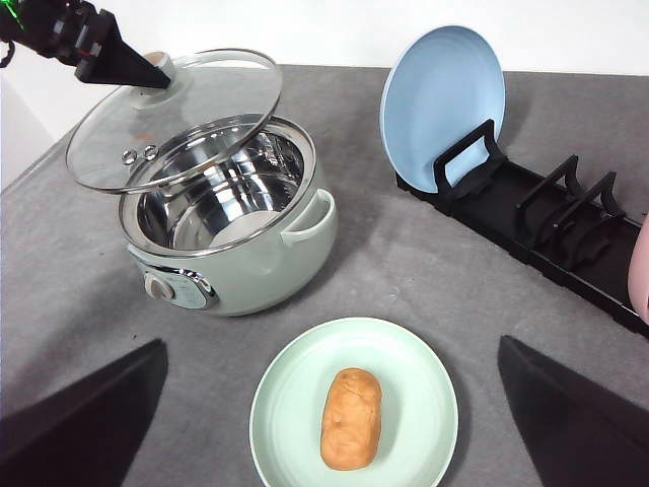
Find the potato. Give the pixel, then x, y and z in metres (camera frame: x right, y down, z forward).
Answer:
(352, 418), at (0.017, 0.155, 0.404)

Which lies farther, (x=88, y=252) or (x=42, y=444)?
(x=88, y=252)

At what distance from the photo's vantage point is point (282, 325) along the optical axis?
54.5 cm

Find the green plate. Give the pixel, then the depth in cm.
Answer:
(426, 407), 44.5 cm

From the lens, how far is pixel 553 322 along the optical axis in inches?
18.96

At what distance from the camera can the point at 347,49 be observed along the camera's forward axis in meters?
0.877

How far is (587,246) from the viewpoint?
511mm

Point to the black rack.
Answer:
(548, 228)

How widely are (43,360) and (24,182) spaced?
1.431 ft

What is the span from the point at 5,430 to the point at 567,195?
0.596 m

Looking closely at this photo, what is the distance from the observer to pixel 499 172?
0.619 m

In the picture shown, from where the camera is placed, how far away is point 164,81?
533 mm

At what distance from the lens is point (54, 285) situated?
668 mm

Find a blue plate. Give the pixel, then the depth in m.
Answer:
(443, 96), 0.590 m

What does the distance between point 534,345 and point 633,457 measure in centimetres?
43.6

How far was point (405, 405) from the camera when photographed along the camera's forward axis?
0.451m

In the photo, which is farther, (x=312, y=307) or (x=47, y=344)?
(x=47, y=344)

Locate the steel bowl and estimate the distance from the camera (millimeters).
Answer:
(218, 198), 633 millimeters

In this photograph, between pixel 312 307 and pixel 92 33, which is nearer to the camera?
pixel 92 33

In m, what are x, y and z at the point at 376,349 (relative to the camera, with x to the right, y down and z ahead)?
(0.046, 0.115, 0.492)

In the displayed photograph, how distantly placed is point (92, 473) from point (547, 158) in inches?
26.05

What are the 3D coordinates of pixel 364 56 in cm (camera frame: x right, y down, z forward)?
(5.9, -35.3, 87.4)
